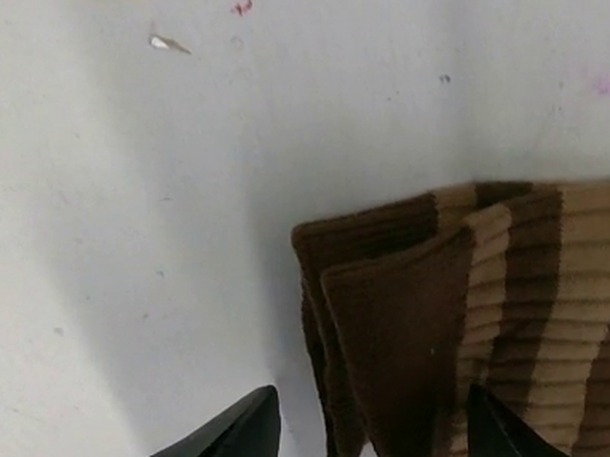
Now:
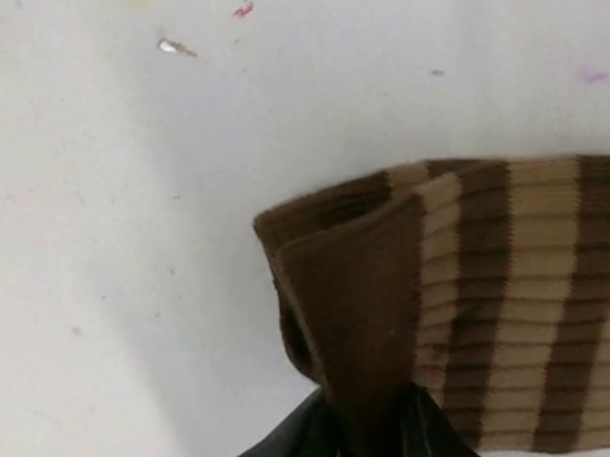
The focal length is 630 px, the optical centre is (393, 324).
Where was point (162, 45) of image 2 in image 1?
[153, 41]
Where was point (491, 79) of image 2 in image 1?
[501, 87]
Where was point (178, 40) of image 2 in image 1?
[170, 36]
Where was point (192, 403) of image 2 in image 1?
[180, 403]
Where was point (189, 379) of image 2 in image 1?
[177, 380]
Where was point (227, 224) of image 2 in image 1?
[221, 227]
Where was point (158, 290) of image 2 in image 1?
[146, 291]
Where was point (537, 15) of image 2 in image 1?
[553, 22]
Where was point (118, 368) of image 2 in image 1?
[104, 368]
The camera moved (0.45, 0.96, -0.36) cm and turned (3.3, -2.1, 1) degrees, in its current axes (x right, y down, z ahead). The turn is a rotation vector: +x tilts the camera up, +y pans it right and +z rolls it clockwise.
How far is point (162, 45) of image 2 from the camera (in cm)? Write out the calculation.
Same point in image 1: (153, 41)
Lens distortion: small
Without the rotation = (153, 41) rotated by (-3.3, 2.1, -1) degrees = (180, 91)
Shift in y = 91 - 45 = 46 px
Pixels from centre = 91 - 324 = -233 px
Depth = (focal length · move down - pixels from centre · move ahead) / shift = (630 · 0.96 - (-233) · (-0.36)) / 46 = (604.8 - 83.88) / 46 = 520.92 / 46 = 11.3 cm
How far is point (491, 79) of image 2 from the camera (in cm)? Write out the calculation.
Same point in image 1: (501, 87)
Lens distortion: small
Without the rotation = (501, 87) rotated by (-3.3, 2.1, -1) degrees = (519, 124)
Shift in y = 124 - 79 = 45 px
Pixels from centre = 124 - 324 = -200 px
Depth = (focal length · move down - pixels from centre · move ahead) / shift = (630 · 0.96 - (-200) · (-0.36)) / 45 = (604.8 - 72) / 45 = 532.8 / 45 = 11.8 cm
